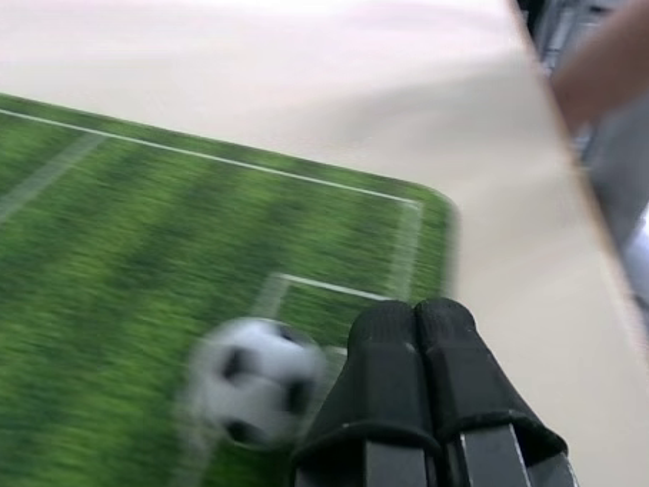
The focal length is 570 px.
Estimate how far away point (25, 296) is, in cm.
12.7
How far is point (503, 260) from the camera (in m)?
0.161
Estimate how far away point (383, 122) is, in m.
0.224
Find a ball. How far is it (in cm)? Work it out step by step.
Position in the image: (255, 380)
Opposite edges: (222, 434), (284, 325)
Span in pixels = √((284 - 222)² + (434 - 325)²) = 125 px
Physical span ≈ 2.3 cm
Distance = focal length · physical span / span in pixels = 570 · 2.3 / 125 = 10.5 cm
